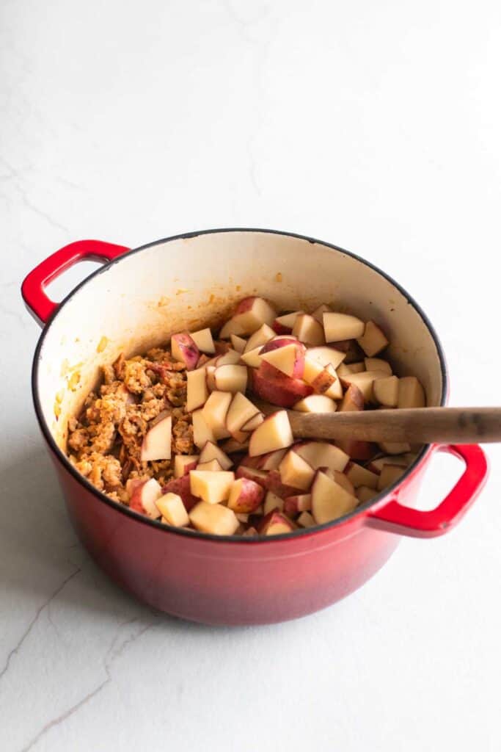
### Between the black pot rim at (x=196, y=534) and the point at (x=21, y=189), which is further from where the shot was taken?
The point at (x=21, y=189).

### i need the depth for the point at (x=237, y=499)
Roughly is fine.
93 cm.

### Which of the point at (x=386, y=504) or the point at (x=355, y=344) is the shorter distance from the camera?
The point at (x=386, y=504).

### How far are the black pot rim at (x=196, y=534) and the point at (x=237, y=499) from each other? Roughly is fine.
9 cm.

